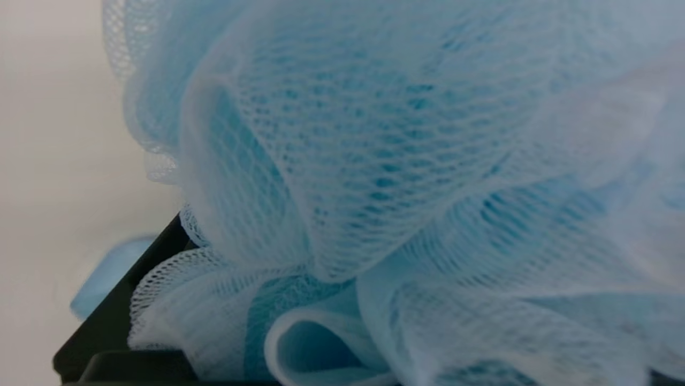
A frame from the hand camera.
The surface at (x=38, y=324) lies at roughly 0.185 m from the camera.
